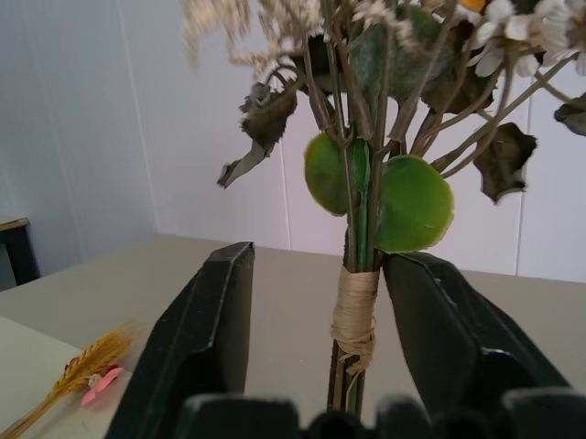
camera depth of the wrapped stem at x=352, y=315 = 104mm
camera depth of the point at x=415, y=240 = 95mm
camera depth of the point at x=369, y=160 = 96mm
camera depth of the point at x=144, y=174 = 935mm
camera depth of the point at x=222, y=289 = 71mm
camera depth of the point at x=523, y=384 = 62mm
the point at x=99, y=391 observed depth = 363mm
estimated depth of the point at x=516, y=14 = 91mm
